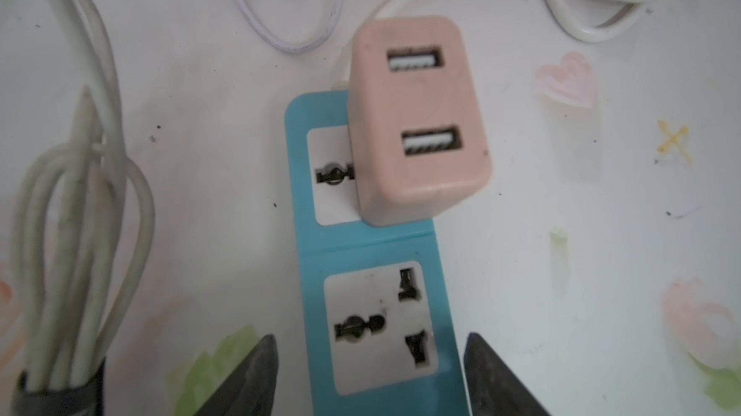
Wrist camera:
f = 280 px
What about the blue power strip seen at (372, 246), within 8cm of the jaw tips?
Yes.
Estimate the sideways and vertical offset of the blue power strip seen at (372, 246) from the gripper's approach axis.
0.1cm left, 2.8cm up.
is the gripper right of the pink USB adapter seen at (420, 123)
No.
